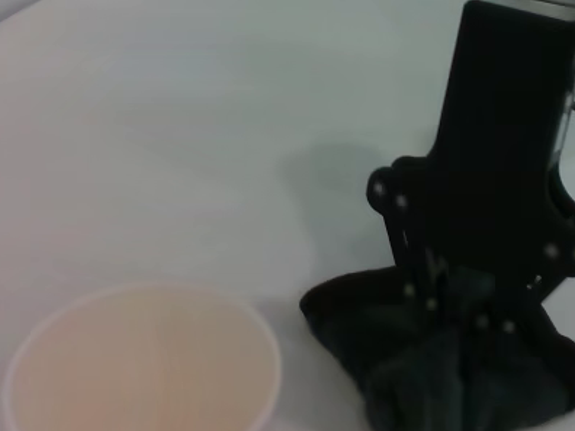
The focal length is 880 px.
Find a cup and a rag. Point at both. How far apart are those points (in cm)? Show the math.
Cup: at (141, 386), depth ≈ 27.0 cm
Rag: at (466, 386), depth ≈ 32.2 cm
Offset in the image plane ≈ 10.4 cm
Depth offset = 32.2 − 27.0 = 5.2 cm
Distance = √(offset in the image plane² + depth offset²) = √(10.4² + 5.2²) = 11.6 cm
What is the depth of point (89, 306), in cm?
26.1
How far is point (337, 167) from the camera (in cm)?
49.6
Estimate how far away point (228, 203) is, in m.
0.457
